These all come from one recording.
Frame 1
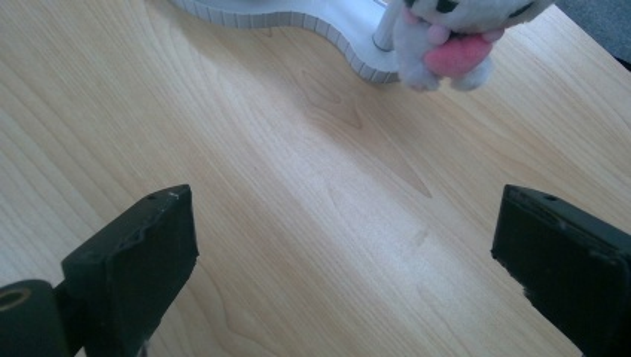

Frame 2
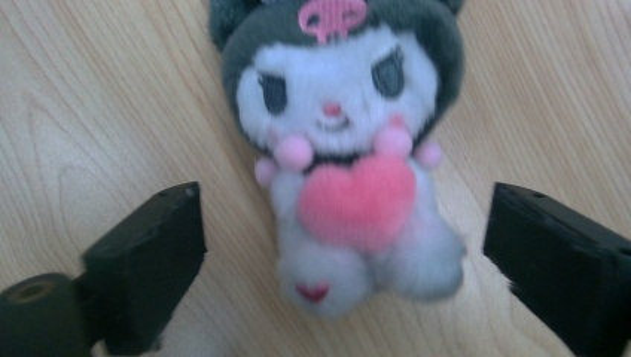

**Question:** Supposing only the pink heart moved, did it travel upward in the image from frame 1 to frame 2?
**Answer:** No

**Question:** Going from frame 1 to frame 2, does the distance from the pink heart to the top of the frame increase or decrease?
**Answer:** Increase

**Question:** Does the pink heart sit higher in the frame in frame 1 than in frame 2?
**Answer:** Yes

